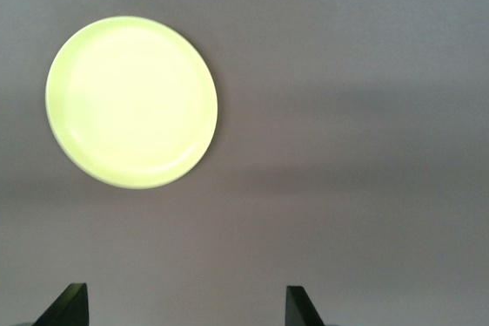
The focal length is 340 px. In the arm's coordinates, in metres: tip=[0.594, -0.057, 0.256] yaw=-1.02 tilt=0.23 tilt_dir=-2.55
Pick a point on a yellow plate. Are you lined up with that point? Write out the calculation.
Yellow plate: at (130, 102)
Spot straight below the gripper: (198, 154)
Gap right in the image ≈ -0.076 m
Gap up in the image ≈ 0.058 m
Image right, in the arm's axes = (cos(yaw), sin(yaw)) = (cos(-1.02), sin(-1.02)) = (0.523, -0.852)
Image up, in the arm's axes = (-sin(yaw), cos(yaw)) = (0.852, 0.523)
Move = gap right * image right + gap up * image up = -0.076 * (0.523, -0.852) + 0.058 * (0.852, 0.523) = (0.010, 0.095) m
New position = tip + move = (0.594, -0.057) + (0.010, 0.095) = (0.604, 0.038) m
Length of the move = sqrt(0.010^2 + 0.095^2) = 0.096 m
Lined up (within 0.02 m)? 0.096 >= 0.02, so no
